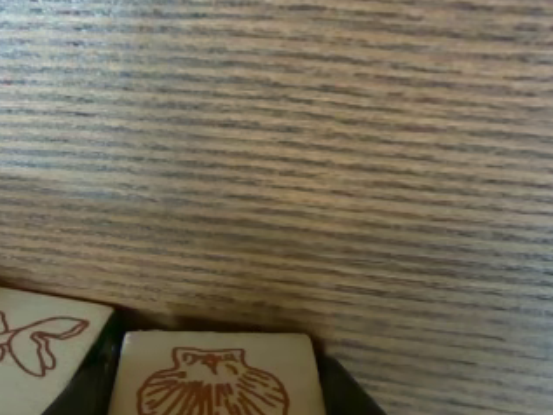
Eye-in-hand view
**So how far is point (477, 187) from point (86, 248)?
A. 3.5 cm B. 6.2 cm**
B

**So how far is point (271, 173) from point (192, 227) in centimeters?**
1.6 cm

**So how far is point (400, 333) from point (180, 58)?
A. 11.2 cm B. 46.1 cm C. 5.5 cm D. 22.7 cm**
C

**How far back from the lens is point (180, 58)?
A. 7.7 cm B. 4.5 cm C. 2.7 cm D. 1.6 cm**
A

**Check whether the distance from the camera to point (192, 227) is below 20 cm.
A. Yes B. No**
A

